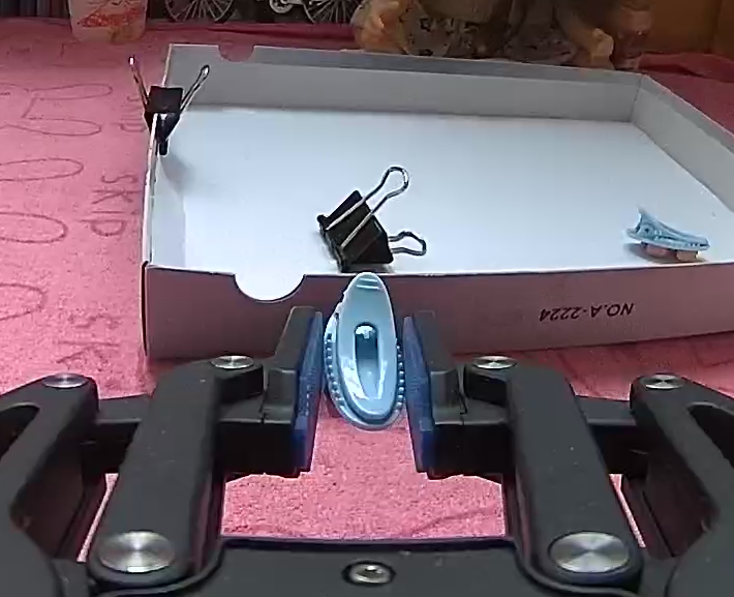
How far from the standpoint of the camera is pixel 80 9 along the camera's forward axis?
47.5cm

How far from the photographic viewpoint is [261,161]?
0.357m

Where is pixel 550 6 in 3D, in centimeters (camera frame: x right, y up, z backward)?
(12.5, 19.4, -48.4)

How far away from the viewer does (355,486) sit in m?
0.209

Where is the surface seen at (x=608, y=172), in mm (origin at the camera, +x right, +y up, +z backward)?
(132, 66, -402)

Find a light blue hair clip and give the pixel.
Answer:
[367, 346]

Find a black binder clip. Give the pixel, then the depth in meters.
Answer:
(359, 219), 0.296 meters

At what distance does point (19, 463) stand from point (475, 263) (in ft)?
0.817

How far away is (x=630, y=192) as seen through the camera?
15.07 inches

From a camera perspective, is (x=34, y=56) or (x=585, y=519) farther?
(x=34, y=56)

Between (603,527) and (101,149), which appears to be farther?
(101,149)

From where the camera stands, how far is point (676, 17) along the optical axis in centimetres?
59.4

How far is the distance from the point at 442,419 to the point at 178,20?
0.516m

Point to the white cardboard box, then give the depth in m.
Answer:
[580, 311], 0.258 m

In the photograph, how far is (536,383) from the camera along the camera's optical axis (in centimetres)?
10.4

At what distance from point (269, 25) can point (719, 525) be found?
536 millimetres

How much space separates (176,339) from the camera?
0.764ft

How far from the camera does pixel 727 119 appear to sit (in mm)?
517

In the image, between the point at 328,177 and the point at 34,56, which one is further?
the point at 34,56

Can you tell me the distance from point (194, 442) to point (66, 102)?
1.204 feet
